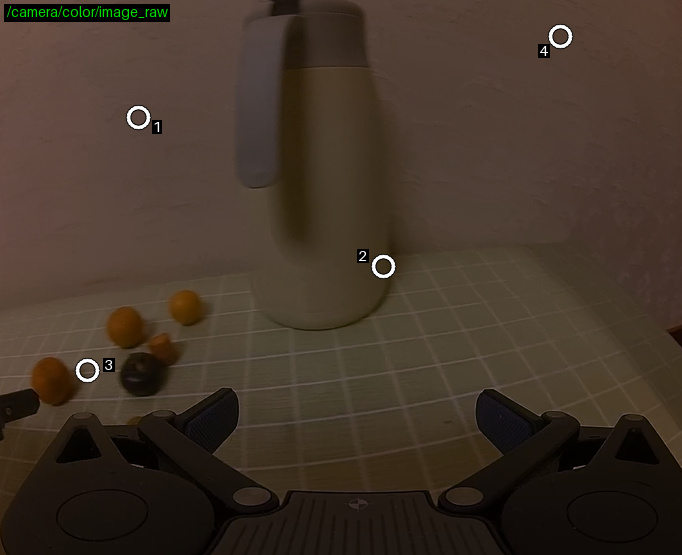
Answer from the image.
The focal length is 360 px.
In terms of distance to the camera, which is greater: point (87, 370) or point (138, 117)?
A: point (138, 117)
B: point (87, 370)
A

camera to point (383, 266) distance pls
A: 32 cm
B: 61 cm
A

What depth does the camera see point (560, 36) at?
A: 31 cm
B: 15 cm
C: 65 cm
A

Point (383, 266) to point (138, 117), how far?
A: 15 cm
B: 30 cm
B

